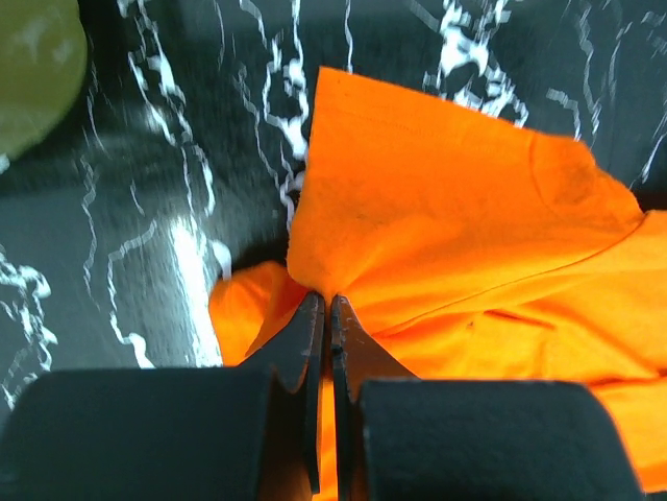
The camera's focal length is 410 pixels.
Let me know whether the surface at (189, 138) is farther from the camera than 30 cm. Answer yes or no.

no

Estimate the real-world distance between the surface at (189, 138) and the surface at (289, 42). Use cm. Just the number.

7.2

Roughly how far is the surface at (3, 260) from the surface at (129, 354) in the actual scene? Use cm. Just the number.

8.1

